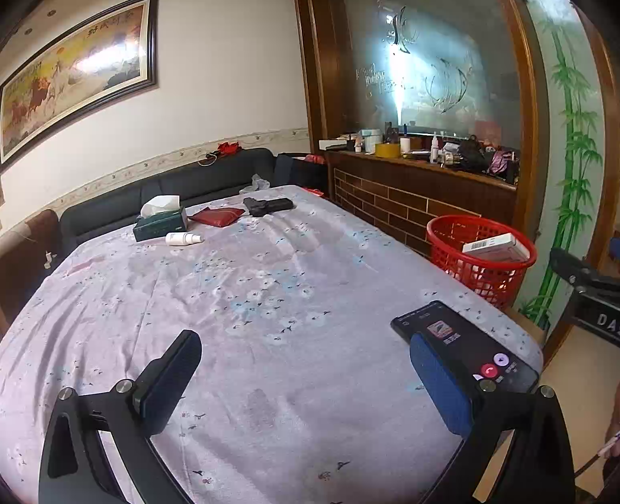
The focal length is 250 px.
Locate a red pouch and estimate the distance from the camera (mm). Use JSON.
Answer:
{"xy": [217, 216], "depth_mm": 597}

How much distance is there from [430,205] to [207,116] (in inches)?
65.02

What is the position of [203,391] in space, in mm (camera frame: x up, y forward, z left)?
(-128, 186, 98)

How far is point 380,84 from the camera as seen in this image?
99.3 cm

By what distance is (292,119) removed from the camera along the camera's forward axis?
1.791m

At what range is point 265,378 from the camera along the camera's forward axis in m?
0.202

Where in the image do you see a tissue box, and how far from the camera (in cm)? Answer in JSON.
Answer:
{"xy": [160, 223], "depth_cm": 53.6}

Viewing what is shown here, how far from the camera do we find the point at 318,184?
1.540m

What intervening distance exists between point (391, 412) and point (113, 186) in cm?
212.8

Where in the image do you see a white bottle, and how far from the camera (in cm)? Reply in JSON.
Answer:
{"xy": [183, 238], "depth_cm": 48.6}

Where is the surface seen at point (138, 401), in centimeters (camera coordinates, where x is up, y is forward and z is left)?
(-4.6, 5.3, 5.3)

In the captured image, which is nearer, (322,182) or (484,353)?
(484,353)

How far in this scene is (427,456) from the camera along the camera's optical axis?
115mm

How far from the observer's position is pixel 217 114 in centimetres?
156.6

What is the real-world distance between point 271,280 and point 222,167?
1.444 meters

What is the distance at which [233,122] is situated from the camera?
163.7cm

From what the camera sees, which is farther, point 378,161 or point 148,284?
point 378,161

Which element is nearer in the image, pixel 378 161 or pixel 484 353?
pixel 484 353

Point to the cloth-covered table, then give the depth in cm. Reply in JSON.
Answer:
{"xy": [248, 299], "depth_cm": 31.3}

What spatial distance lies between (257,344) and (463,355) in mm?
205

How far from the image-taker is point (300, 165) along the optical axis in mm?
1426

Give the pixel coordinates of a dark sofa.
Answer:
(167, 190)
